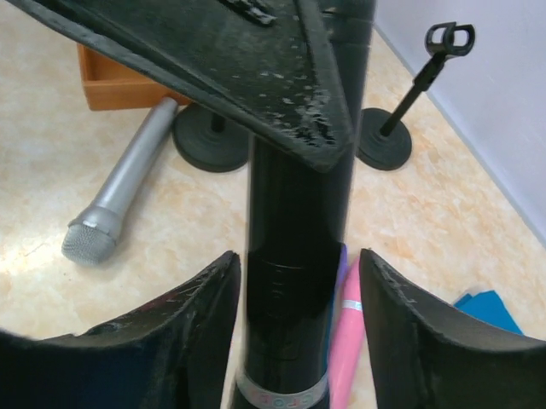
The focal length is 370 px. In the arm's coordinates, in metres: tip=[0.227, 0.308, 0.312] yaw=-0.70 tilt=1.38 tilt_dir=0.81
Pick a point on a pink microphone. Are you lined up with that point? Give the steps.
Pink microphone: pixel (345, 347)
Spot straight below the gripper: (300, 257)
Offset right in the image ≈ 0.133 m
Offset up in the image ≈ 0.007 m (as if seen from straight overhead; perspective puts the point's pixel below the landing spot)
Image right, in the arm's axes = (cos(yaw), sin(yaw)) = (cos(-0.70), sin(-0.70)) = (0.765, -0.644)
Image up, in the arm's axes = (-sin(yaw), cos(yaw)) = (0.644, 0.765)
Move = offset right × image right + offset up × image up = 0.133 × (0.765, -0.644) + 0.007 × (0.644, 0.765) = (0.106, -0.080) m
Target = tip + move = (0.227, 0.308) + (0.106, -0.080) = (0.333, 0.228) m
Length of the move = √(0.106² + (-0.080)²) = 0.133 m
Lined up (within 0.02 m)? 0.133 ≥ 0.02, so no
